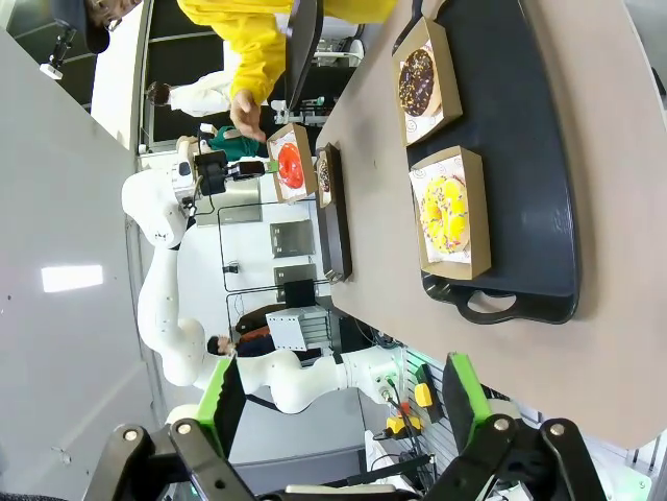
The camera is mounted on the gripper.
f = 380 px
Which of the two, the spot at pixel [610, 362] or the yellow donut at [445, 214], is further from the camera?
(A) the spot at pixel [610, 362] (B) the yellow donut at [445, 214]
(B)
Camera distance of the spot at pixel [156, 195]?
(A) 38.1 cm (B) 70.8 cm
(B)
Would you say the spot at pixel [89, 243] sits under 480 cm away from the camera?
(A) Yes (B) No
(A)
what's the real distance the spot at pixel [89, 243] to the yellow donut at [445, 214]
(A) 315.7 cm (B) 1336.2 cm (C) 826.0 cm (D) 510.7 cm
(A)
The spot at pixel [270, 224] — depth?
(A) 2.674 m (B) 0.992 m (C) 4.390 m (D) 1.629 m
(C)
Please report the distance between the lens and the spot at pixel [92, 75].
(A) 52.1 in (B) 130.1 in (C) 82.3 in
(B)
